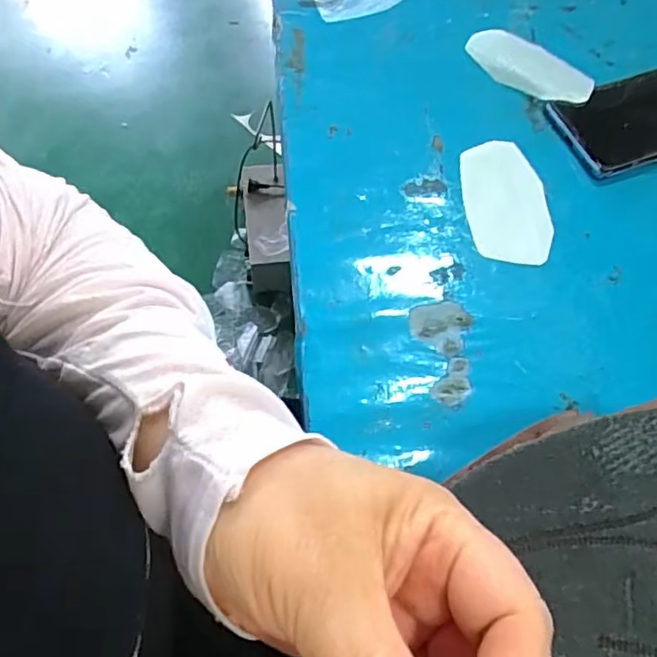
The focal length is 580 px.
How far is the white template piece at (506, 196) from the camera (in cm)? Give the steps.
Edge pixels: (489, 141), (520, 265)
Real size ≈ 8.4 cm
Size in the image = √((520 − 489)² + (265 − 141)²) = 128 px
Distance = focal length × real size ÷ size in the image = 580 × 8.4 ÷ 128 = 38.1 cm
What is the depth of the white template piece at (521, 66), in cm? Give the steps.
Edge pixels: (467, 41), (590, 96)
Real size ≈ 10.2 cm
Size in the image = √((590 − 467)² + (96 − 41)²) = 135 px
Distance = focal length × real size ÷ size in the image = 580 × 10.2 ÷ 135 = 43.8 cm
